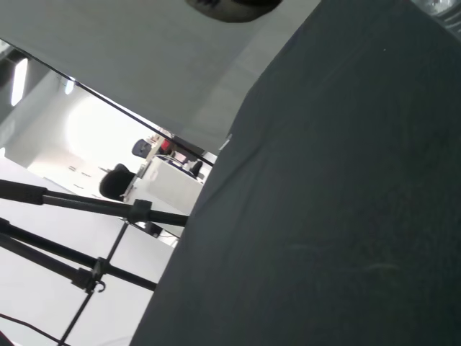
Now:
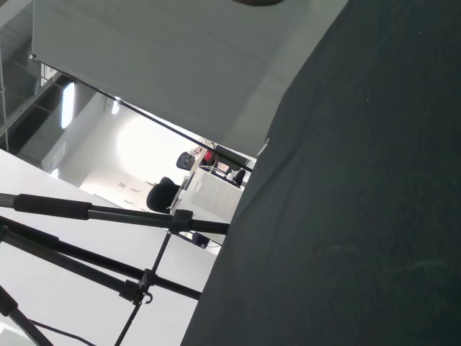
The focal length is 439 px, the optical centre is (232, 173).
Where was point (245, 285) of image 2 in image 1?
[205, 278]
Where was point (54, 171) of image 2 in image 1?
[1, 149]
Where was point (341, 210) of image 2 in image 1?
[303, 211]
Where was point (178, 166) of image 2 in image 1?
[133, 153]
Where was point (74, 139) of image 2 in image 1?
[24, 117]
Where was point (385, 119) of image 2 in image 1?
[348, 129]
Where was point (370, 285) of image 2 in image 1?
[328, 283]
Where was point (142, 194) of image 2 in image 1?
[94, 179]
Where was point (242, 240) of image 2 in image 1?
[202, 233]
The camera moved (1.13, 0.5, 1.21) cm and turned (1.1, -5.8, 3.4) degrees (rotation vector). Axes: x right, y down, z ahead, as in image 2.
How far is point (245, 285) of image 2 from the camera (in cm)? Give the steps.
In image 1: (205, 278)
Lens distortion: small
Without the rotation = (205, 278) rotated by (-1.1, 5.8, -3.4) degrees = (256, 287)
Parallax in x = 256 - 245 = 11 px
Pixels from centre = 256 - 232 = 24 px
Depth = (focal length × move right - pixels from centre × move ahead) / parallax = (439 × 1.13 - 24 × 1.21) / 11 = (496.07 - 29.04) / 11 = 467.03 / 11 = 42.5 cm
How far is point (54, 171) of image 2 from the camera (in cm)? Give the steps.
In image 1: (1, 149)
Lens distortion: small
Without the rotation = (1, 149) rotated by (-1.1, 5.8, -3.4) degrees = (54, 170)
Parallax in y = 170 - 171 = -1 px, too small to triangulate
Depth ≈ 709.8 cm
